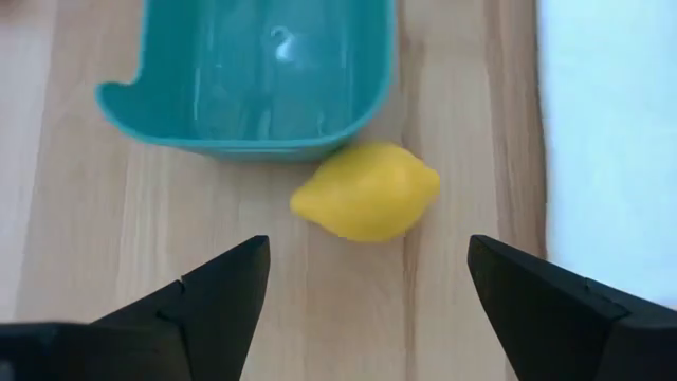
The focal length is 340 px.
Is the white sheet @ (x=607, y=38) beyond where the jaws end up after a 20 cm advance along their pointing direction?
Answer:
no
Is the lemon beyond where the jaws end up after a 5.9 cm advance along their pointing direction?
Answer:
no
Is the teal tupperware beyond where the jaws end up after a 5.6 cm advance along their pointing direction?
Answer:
yes
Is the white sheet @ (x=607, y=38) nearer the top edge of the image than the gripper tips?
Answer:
yes
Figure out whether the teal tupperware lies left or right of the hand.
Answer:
left
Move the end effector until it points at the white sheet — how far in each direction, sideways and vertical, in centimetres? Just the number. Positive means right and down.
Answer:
(+12, -7)
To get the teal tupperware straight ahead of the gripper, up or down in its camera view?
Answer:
up
